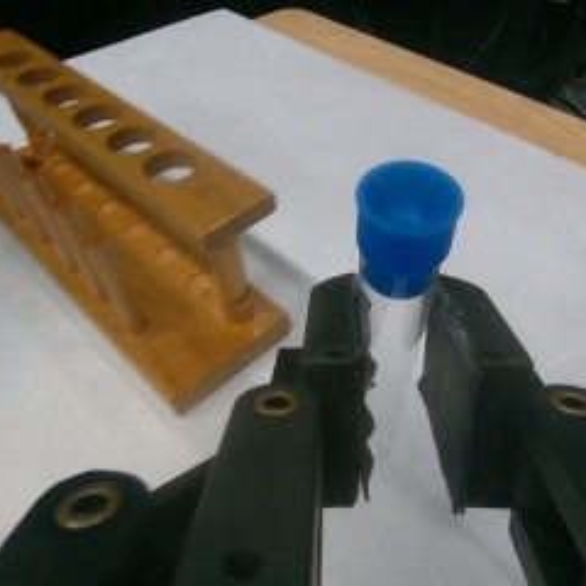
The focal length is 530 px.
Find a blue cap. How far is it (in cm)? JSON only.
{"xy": [408, 194], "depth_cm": 7.2}
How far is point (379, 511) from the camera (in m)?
0.207
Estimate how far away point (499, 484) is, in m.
0.080
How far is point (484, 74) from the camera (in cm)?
150.5
